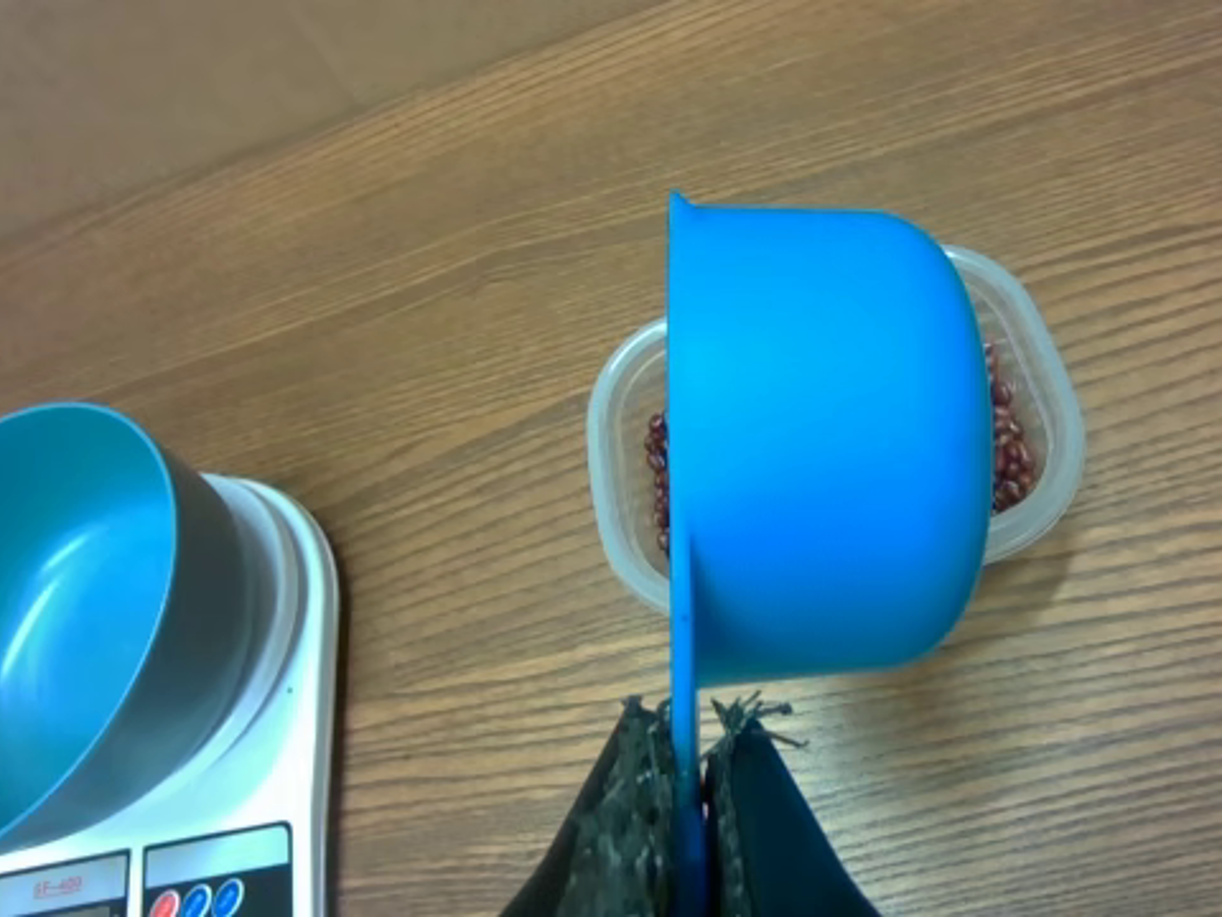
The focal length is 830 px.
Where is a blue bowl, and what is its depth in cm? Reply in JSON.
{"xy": [77, 622], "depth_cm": 35.7}
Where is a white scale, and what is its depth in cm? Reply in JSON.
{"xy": [207, 852], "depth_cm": 31.9}
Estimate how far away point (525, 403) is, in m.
0.396
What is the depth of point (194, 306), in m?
0.484
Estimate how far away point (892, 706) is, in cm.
30.0
